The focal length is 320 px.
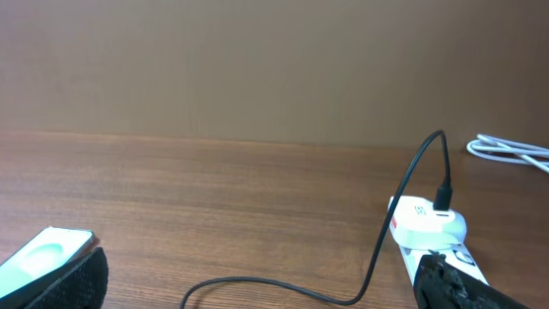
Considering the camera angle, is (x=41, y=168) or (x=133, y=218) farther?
(x=41, y=168)

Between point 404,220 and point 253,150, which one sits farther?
point 253,150

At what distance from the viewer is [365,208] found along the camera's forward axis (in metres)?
0.448

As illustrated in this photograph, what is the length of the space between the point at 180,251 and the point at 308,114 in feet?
1.182

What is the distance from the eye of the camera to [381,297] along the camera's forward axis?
31.5 cm

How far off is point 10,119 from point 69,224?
45.6cm

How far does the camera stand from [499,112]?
1.941ft

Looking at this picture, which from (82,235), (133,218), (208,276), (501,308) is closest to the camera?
(501,308)

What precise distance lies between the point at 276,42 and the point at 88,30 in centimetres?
35.4

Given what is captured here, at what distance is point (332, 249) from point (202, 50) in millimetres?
414

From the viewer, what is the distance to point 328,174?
0.533 metres

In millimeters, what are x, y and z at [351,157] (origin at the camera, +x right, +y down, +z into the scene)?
(140, 5, 593)

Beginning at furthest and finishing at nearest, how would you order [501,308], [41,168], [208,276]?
[41,168]
[208,276]
[501,308]

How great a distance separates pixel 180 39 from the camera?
57.3 cm

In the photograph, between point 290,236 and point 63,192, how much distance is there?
0.347 m

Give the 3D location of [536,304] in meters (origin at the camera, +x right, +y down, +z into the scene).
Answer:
(0.249, 0.143, 0.313)

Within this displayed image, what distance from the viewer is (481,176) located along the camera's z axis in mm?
539

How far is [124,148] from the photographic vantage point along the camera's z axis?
61.0 centimetres

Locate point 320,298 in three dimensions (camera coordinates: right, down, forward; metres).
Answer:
(0.044, 0.139, 0.311)

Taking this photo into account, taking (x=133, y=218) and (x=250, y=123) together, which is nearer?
(x=133, y=218)

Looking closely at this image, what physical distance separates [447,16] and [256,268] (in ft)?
1.622

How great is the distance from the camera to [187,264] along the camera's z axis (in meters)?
0.346

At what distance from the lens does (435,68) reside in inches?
22.23
